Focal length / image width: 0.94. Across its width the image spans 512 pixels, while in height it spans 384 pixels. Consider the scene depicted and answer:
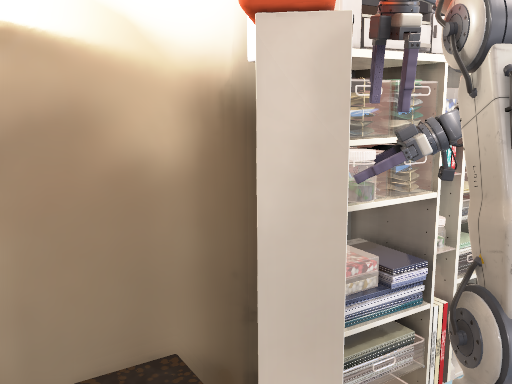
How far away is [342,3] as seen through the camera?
1043mm

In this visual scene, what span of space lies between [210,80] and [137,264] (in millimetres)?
565

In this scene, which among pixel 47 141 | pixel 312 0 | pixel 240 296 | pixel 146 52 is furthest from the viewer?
pixel 240 296

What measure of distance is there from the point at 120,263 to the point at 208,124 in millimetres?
466

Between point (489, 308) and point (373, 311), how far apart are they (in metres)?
0.784

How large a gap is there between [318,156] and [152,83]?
2.590ft

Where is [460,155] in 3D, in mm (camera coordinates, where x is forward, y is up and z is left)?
(1315, 99, -557)

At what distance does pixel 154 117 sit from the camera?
132.3 cm

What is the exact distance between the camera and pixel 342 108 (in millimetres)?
635

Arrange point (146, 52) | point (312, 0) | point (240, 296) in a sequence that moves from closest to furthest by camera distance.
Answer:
point (312, 0) < point (146, 52) < point (240, 296)

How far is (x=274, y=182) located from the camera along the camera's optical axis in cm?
66.4

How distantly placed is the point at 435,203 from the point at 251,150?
0.561m

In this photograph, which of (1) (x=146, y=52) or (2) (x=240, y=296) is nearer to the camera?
(1) (x=146, y=52)

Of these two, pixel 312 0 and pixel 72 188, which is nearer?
pixel 312 0

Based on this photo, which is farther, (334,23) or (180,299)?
(180,299)

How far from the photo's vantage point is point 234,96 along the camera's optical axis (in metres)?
1.443

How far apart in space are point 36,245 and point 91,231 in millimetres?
137

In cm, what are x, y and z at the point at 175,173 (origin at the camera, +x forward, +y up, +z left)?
(138.0, 5.3, 23.0)

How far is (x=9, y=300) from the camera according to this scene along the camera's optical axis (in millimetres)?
1198

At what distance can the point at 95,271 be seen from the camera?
1.301 meters

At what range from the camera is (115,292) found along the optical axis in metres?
1.339

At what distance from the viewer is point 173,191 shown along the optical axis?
4.545ft

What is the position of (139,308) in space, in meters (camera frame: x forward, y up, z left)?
(1.384, -0.334, 0.334)
